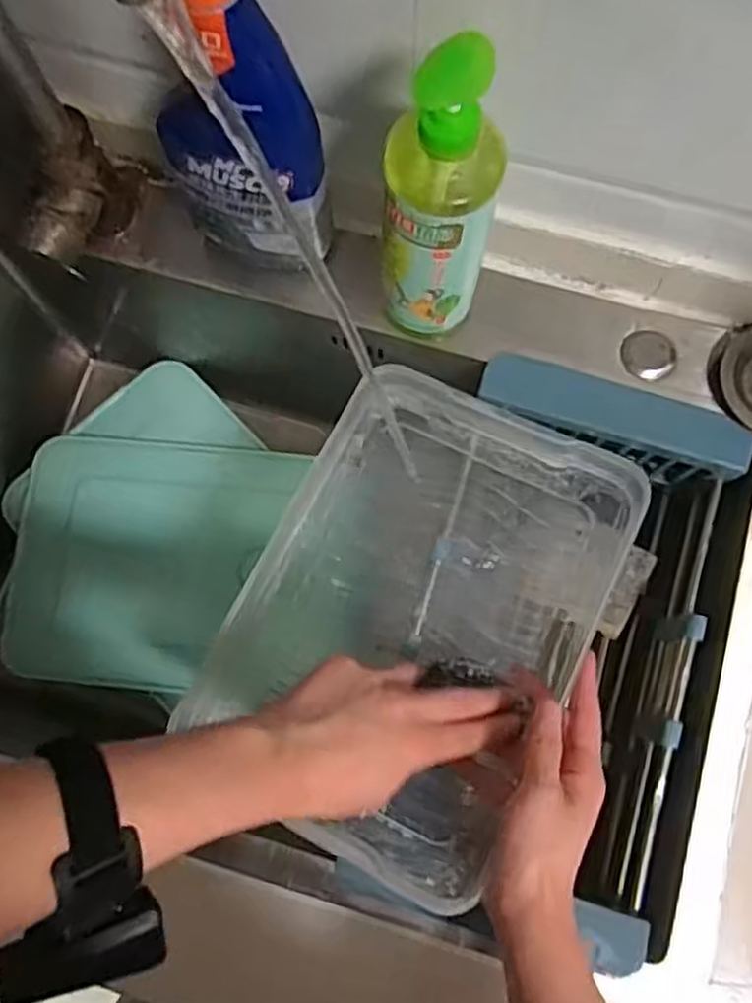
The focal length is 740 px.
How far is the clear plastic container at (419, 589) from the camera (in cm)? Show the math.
Endpoints: (499, 409), (309, 842)
Real size ≈ 32.9 cm
Apparent size = √((499 − 309)² + (842 − 409)²) = 473 px
Distance from the camera = focal length × real size ÷ apparent size = 740 × 32.9 ÷ 473 = 51.5 cm
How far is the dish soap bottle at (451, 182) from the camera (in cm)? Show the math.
Endpoints: (448, 38), (440, 336)
Real size ≈ 17.3 cm
Apparent size = √((448 − 440)² + (336 − 38)²) = 298 px
Distance from the camera = focal length × real size ÷ apparent size = 740 × 17.3 ÷ 298 = 43.0 cm
